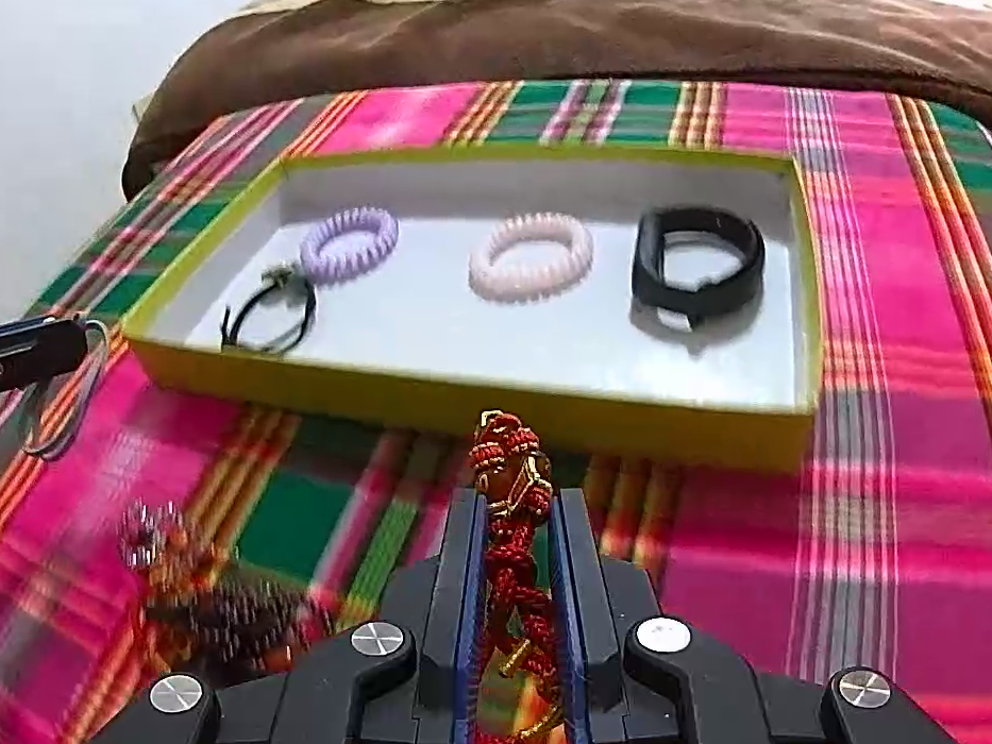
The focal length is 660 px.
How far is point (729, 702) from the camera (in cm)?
6.1
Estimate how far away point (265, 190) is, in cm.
34.7
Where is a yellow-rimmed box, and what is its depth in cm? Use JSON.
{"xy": [406, 350], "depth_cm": 26.4}
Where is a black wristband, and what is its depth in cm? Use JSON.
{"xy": [702, 302], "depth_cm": 23.8}
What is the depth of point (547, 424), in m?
0.208
